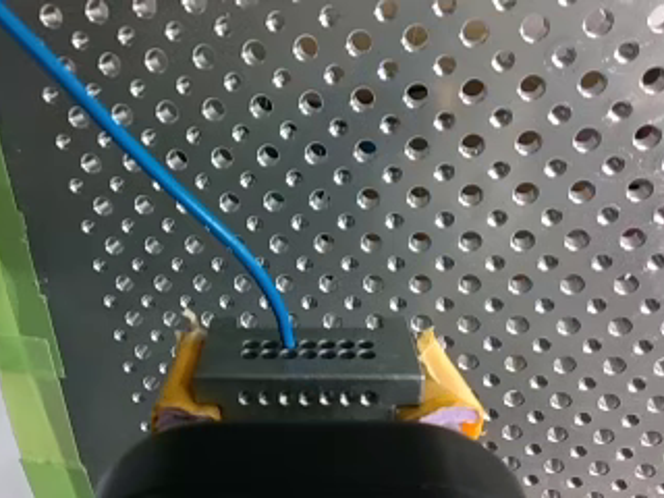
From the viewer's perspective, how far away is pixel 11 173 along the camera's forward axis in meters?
0.278

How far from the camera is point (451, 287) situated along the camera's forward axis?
27.1cm

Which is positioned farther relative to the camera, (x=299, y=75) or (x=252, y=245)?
(x=252, y=245)

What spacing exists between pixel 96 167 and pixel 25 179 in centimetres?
3.6

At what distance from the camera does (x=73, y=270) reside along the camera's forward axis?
11.69 inches

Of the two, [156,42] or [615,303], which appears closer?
[156,42]

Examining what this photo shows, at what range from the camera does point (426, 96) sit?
0.778 feet

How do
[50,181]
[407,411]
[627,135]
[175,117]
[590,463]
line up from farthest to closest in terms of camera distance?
[590,463] > [50,181] > [175,117] > [627,135] > [407,411]

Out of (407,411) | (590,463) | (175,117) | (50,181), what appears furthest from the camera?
(590,463)

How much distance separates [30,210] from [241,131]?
11.2cm

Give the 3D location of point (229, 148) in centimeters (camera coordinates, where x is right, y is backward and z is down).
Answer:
(-4.2, -25.7, -4.2)

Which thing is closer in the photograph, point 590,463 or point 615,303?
point 615,303

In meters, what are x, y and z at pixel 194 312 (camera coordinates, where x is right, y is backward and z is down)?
(-0.067, -0.297, 0.031)

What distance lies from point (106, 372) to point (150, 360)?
0.029 meters

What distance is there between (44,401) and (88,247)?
0.110 meters

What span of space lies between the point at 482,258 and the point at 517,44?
8.4 centimetres

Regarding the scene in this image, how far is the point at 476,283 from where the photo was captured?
0.272 m

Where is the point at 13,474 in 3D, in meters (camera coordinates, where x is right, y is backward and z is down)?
(-0.198, -0.376, 0.140)

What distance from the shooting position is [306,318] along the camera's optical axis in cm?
28.9

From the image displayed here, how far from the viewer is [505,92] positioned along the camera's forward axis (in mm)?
232

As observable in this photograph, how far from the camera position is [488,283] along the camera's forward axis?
26.7 centimetres

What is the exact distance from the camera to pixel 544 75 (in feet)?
0.747

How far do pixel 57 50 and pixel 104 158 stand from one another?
46 mm
